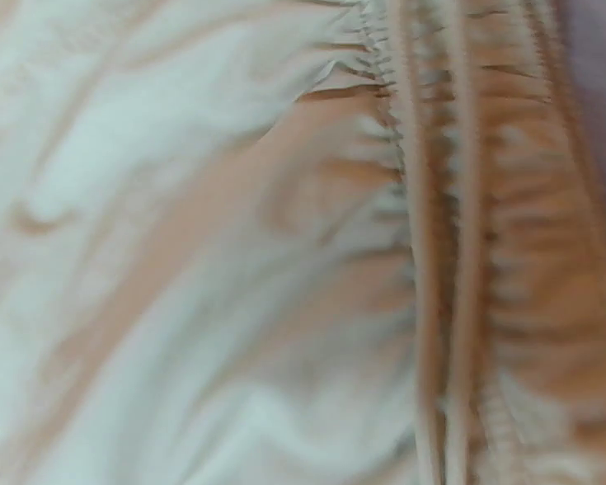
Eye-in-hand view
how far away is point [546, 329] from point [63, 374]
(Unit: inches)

~6.8 in

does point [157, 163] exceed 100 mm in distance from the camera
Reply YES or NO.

YES

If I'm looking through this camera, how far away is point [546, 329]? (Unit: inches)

~5.1 in

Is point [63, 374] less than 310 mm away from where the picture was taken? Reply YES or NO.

YES

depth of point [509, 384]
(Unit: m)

~0.134 m

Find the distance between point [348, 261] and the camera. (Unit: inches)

~6.0 in

